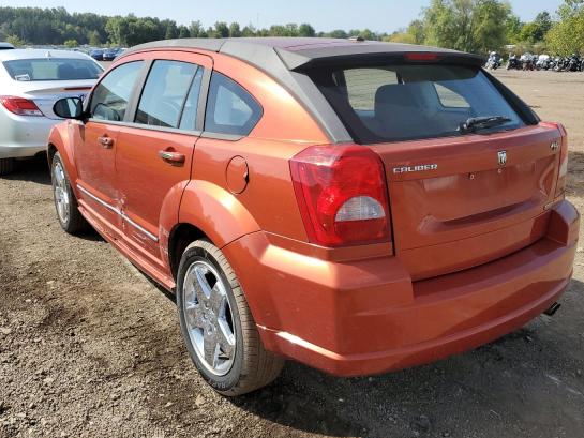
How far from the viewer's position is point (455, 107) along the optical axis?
8.80 feet

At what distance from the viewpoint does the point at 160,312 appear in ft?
12.0

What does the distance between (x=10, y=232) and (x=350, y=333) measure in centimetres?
430

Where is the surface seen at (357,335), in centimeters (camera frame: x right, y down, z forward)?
(25, 45, 206)

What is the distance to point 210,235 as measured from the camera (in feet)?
8.18

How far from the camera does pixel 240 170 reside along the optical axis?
2357 millimetres

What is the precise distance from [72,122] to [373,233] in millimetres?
3242

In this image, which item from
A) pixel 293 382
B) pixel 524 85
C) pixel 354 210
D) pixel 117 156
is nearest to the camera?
pixel 354 210

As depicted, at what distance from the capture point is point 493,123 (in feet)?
8.34

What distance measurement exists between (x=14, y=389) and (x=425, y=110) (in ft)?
8.20

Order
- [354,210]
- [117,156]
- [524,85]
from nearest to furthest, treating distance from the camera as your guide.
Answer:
[354,210]
[117,156]
[524,85]

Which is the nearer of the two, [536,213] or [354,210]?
[354,210]

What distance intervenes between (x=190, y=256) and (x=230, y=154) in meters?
0.63

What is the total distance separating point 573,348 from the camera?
10.4 ft

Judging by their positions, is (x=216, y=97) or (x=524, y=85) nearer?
(x=216, y=97)

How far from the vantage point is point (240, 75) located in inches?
101

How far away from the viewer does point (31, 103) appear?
258 inches

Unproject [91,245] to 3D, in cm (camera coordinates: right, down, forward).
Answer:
(-181, 24, 489)

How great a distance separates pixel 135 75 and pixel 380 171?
2.21 meters

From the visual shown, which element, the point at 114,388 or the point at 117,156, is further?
the point at 117,156

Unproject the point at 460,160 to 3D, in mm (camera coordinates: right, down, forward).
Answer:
(686, -240, 2185)

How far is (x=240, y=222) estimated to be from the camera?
91.7 inches

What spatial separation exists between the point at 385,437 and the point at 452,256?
0.91m
